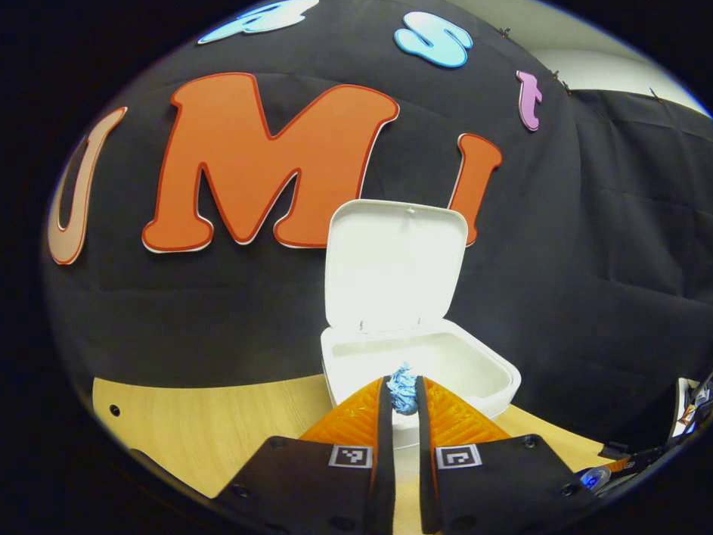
Tell me if the spot at pixel 475,278 is beyond 40 cm from the camera.
Yes
distance from camera to the spot at pixel 442,415? Tell me briefly.
Estimated at 8.2 cm.
Please report the distance between the lens and the spot at pixel 546,331. Tell me briefly.
About 64.3 cm.
